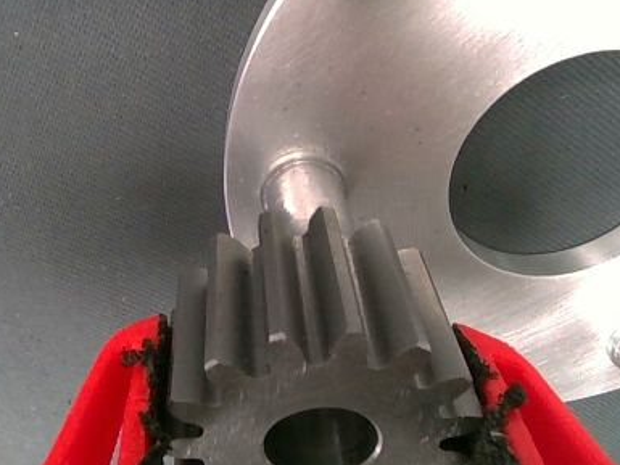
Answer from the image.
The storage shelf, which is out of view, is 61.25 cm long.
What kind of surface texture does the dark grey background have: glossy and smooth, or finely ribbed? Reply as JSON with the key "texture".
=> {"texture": "finely ribbed"}
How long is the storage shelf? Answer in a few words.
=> 61.25 cm
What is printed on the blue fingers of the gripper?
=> The gripper's fingers are red, not blue, and no printing can be seen on them.
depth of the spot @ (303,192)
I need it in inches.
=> 4.3 inches
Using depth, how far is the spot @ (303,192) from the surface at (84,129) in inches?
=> 1.7 inches
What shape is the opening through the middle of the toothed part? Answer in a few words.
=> Round
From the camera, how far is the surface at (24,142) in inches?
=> 4.5 inches
